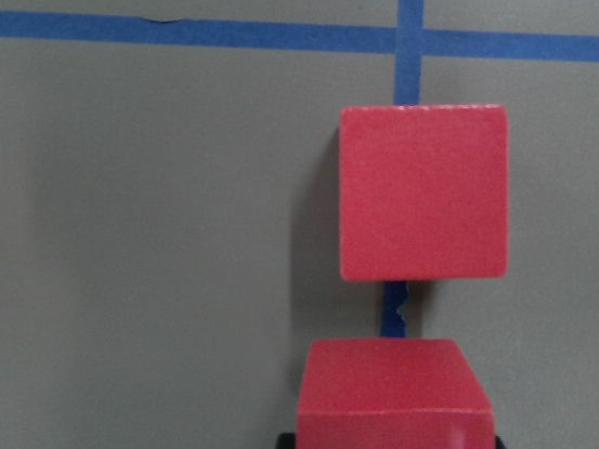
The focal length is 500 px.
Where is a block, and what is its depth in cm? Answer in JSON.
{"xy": [422, 168], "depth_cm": 14.6}
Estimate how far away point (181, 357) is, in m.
0.198
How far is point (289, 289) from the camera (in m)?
0.197
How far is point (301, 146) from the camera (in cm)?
19.4
